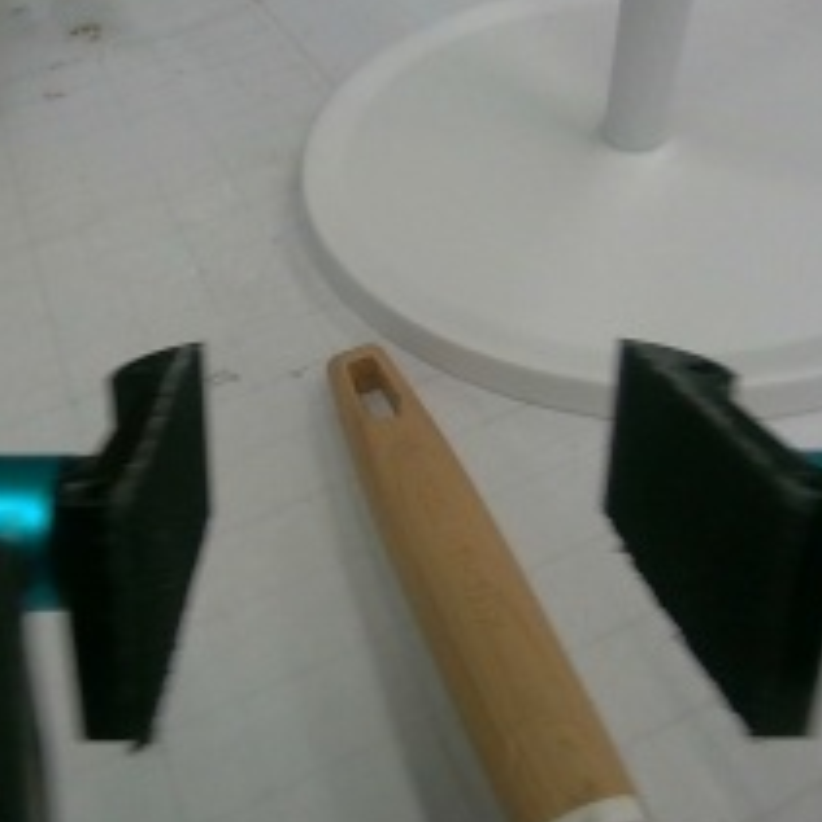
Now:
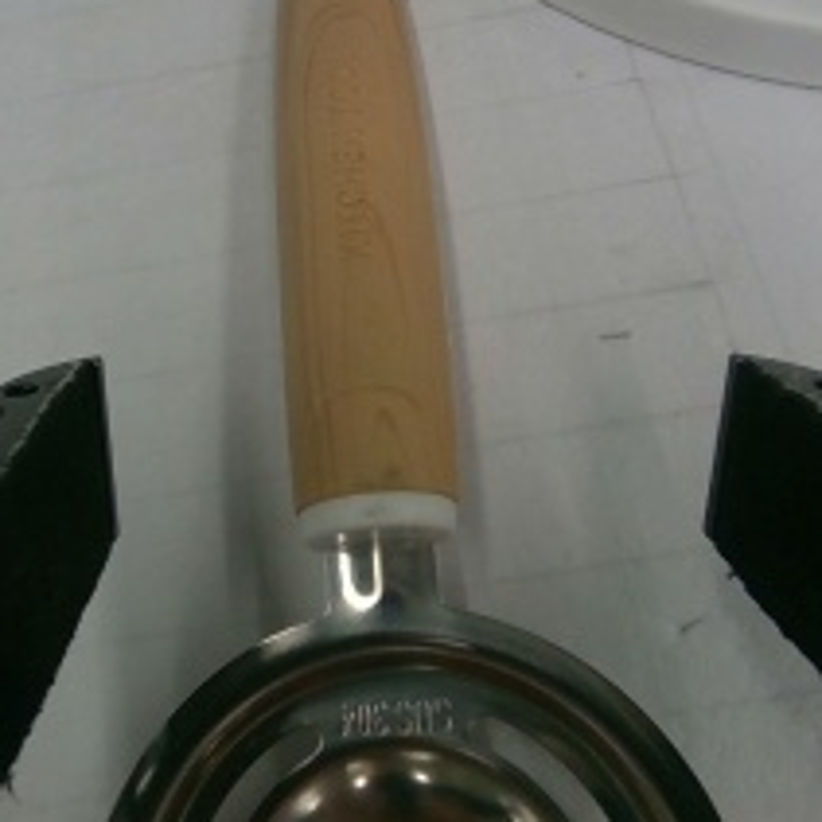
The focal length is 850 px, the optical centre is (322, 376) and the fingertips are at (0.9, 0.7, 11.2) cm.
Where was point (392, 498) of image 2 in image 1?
[597, 807]
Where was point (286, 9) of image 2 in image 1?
[359, 447]
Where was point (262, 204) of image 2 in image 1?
[380, 596]
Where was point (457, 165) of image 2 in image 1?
[513, 534]
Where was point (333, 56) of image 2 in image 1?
[416, 480]
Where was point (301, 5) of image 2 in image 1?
[375, 446]
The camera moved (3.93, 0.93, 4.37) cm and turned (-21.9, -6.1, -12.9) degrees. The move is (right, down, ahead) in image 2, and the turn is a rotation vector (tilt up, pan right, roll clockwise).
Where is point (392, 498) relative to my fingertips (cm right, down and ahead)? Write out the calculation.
Match in image 1: (597, 807)
Lens distortion: small
With the camera's turn undone = (597, 807) rotated by (21.9, 6.1, 12.9) degrees = (600, 514)
Shift in x = 600 - 392 = 208 px
Pixels from centre = 600 - 322 = 278 px
Depth = (focal length · move right - pixels from centre · move ahead) / shift = (850 · 3.93 - 278 · 4.37) / 208 = (3340.5 - 1214.86) / 208 = 2125.64 / 208 = 10.2 cm
Right of the camera = (x - centre x) · depth / focal length = (392 - 322) · 10.2 / 850 = 0.8 cm
Down from the camera = (y - centre y) · depth / focal length = (498 - 376) · 10.2 / 850 = 1.5 cm
From the fingertips = (right, down, depth) - fingertips = (0.8, 1.5, 10.2) - (0.9, 0.7, 11.2) = (-0.1, 0.8, -1.0) cm
Between the fingers? yes
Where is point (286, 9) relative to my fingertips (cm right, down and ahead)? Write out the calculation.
Match in image 1: (359, 447)
Lens distortion: small
With the camera's turn undone = (359, 447) rotated by (21.9, 6.1, 12.9) degrees = (475, 134)
Shift in x = 475 - 286 = 189 px
Pixels from centre = 475 - 322 = 153 px
Depth = (focal length · move right - pixels from centre · move ahead) / shift = (850 · 3.93 - 153 · 4.37) / 189 = (3340.5 - 668.61) / 189 = 2671.89 / 189 = 14.1 cm
Right of the camera = (x - centre x) · depth / focal length = (286 - 322) · 14.1 / 850 = -0.6 cm
Down from the camera = (y - centre y) · depth / focal length = (9 - 376) · 14.1 / 850 = -6.1 cm
From the fingertips = (right, down, depth) - fingertips = (-0.6, -6.1, 14.1) - (0.9, 0.7, 11.2) = (-1.5, -6.8, 2.9) cm
Between the fingers? no
